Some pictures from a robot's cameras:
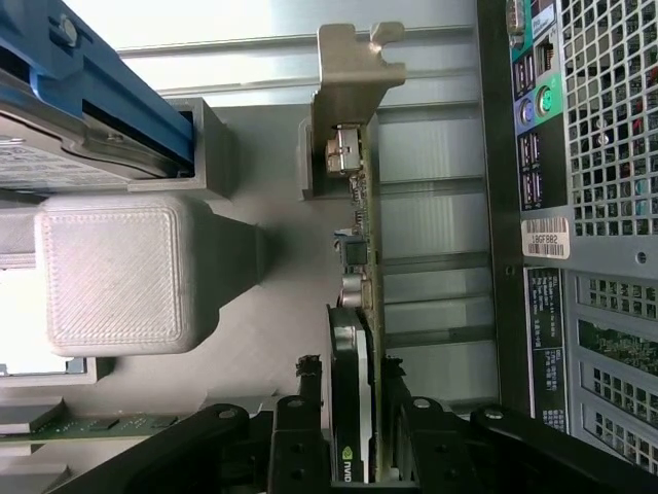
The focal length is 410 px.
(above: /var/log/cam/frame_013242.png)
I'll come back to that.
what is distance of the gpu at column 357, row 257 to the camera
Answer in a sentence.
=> The range from the camera to the gpu at column 357, row 257 is 13.8 cm.
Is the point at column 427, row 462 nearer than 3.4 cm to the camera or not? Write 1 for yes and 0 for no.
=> 0
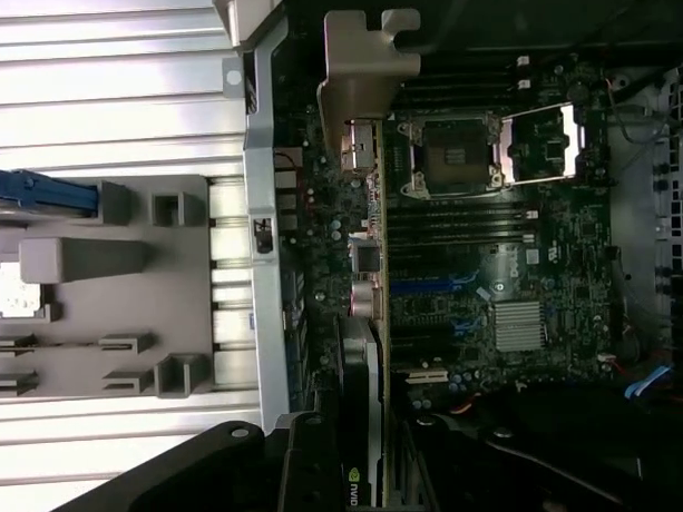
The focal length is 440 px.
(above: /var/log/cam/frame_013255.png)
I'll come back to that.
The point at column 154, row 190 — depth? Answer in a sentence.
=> Measured from the camera, the point at column 154, row 190 is 41.0 cm away.
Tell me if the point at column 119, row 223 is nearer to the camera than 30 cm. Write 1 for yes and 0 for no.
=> 0
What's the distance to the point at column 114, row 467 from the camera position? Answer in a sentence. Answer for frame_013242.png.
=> The point at column 114, row 467 appears at a camera distance of 7.7 cm.
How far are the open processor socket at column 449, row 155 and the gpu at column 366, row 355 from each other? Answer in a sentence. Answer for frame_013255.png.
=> The segment joining the open processor socket at column 449, row 155 and the gpu at column 366, row 355 has a length of 30.4 cm.
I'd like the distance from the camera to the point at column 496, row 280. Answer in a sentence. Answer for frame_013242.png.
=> Along the camera's viewing axis, the point at column 496, row 280 is 20.2 cm out.
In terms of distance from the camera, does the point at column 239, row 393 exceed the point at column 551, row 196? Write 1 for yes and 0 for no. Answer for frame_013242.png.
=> 1
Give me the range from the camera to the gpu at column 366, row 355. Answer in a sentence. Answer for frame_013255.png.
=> The gpu at column 366, row 355 is at a depth of 13.5 cm.
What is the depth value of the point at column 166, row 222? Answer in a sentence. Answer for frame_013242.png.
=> The point at column 166, row 222 is at a depth of 6.8 cm.
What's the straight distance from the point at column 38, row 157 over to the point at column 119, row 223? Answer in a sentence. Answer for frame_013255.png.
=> The real-world distance between the point at column 38, row 157 and the point at column 119, row 223 is approximately 10.9 cm.
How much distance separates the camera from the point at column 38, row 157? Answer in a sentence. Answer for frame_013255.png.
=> Judging by eye, the point at column 38, row 157 is 41.1 cm from the camera.
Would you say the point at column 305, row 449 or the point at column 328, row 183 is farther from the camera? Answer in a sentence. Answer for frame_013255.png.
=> In terms of distance to the camera, between the point at column 305, row 449 and the point at column 328, row 183 the larger belongs to the point at column 328, row 183.
